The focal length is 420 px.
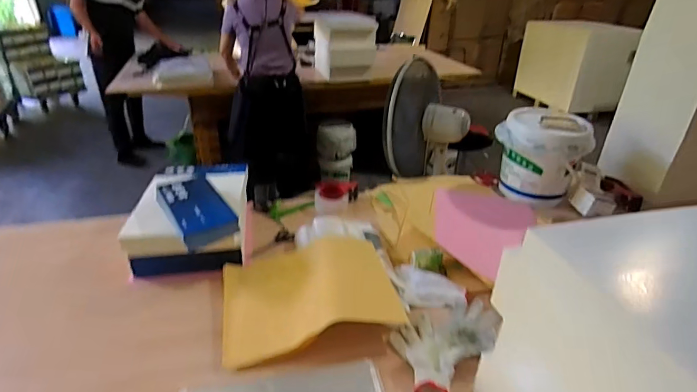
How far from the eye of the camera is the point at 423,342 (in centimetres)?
83.3

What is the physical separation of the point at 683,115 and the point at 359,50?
172.3 centimetres

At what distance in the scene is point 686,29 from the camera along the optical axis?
1.259m

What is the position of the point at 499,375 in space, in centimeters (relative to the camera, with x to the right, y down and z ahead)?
(23.9, 28.5, 66.5)

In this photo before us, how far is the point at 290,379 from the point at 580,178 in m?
1.093

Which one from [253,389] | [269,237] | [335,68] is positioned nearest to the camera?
[253,389]

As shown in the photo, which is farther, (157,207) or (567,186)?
(567,186)

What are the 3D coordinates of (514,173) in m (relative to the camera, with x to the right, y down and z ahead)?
(0.525, -0.072, 1.324)

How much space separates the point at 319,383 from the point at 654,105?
1.365m

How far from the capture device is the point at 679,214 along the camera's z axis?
62.5cm

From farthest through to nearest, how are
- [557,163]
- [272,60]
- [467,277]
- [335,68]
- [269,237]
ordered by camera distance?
[335,68]
[272,60]
[557,163]
[269,237]
[467,277]

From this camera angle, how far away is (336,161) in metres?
2.759

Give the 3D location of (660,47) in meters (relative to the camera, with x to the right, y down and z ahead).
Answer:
(0.992, -0.473, 1.332)

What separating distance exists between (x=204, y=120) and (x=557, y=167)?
1917mm

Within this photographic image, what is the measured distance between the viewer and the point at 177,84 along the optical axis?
2.334m

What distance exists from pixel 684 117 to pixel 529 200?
0.519 meters

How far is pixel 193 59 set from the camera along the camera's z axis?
2691 mm

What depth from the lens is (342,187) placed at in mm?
1294

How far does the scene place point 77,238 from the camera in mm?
1092

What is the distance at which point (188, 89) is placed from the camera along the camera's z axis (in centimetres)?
235.8

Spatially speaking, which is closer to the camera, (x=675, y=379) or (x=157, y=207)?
(x=675, y=379)

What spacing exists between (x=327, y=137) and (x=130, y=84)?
113.6 cm
